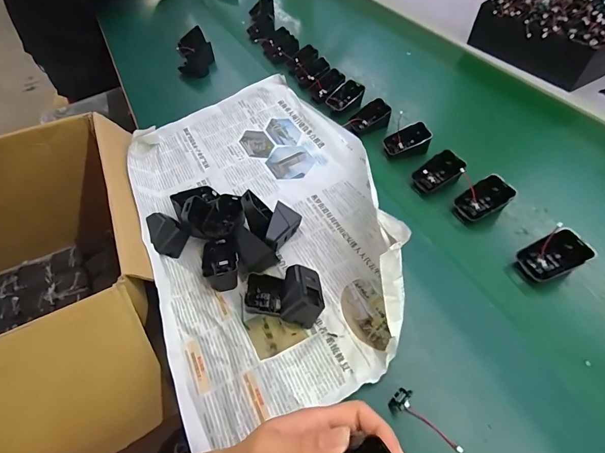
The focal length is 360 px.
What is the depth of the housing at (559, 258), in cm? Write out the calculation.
Opposite edges: (522, 275), (581, 238)
Real size ≈ 8.3 cm
Apparent size = √((581 − 522)² + (275 − 238)²) = 70 px
Distance = focal length × real size / apparent size = 360 × 8.3 / 70 = 42.7 cm
